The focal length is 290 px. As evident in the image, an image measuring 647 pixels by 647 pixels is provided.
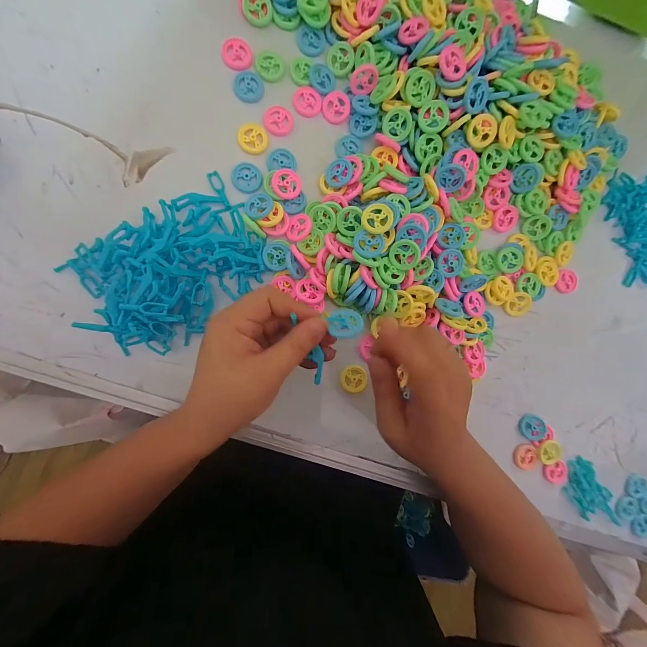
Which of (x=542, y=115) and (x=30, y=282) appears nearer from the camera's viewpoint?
(x=30, y=282)

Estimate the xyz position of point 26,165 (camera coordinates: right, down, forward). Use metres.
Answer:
(-0.271, -0.144, 0.262)

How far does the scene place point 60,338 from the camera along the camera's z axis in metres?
0.27

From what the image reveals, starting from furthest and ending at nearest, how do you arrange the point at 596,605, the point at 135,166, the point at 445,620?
the point at 445,620, the point at 596,605, the point at 135,166

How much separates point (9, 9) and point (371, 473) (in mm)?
566

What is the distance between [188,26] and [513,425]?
561 millimetres

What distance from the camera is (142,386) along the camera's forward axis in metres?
0.28

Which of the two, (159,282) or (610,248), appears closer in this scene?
(159,282)

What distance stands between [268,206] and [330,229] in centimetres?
6.7

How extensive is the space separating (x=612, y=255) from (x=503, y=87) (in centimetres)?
26.7

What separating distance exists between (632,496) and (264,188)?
596 millimetres

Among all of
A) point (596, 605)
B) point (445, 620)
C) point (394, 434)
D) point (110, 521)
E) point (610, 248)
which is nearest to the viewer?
point (394, 434)

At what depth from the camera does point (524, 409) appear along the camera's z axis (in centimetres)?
35.1

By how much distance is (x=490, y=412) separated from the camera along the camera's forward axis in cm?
34.3

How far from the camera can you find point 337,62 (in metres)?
0.31

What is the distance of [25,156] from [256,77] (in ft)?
0.76

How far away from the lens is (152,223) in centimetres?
27.1

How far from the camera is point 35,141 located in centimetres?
26.4

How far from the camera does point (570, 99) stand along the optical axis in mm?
309

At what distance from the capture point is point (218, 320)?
0.20m

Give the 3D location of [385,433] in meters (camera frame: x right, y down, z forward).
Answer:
(0.048, 0.086, 0.223)

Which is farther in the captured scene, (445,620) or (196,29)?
(445,620)

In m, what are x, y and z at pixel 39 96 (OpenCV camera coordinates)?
(-0.263, -0.210, 0.265)
